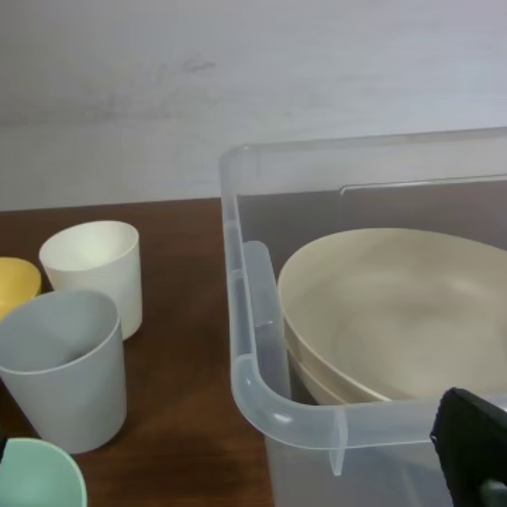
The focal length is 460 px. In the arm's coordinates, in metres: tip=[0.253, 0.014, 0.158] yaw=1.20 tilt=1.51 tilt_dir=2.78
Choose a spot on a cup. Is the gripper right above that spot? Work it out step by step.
Cup: at (54, 344)
Spot straight below the gripper: below the picture
Offset right in the picture: about -0.119 m
Offset up in the picture: about 0.164 m
Picture right, in the arm's axes = (cos(yaw), sin(yaw)) = (cos(1.20), sin(1.20)) = (0.362, 0.932)
Picture up, in the arm's axes = (-sin(yaw), cos(yaw)) = (-0.932, 0.362)
Move = offset right * picture right + offset up * picture up = -0.119 * (0.362, 0.932) + 0.164 * (-0.932, 0.362) = (-0.196, -0.052) m
Target = tip + move = (0.253, 0.014) + (-0.196, -0.052) = (0.057, -0.038) m
Distance to move = sqrt((-0.196)^2 + (-0.052)^2) = 0.203 m
Lined up (within 0.02 m)? 0.203 >= 0.02, so no
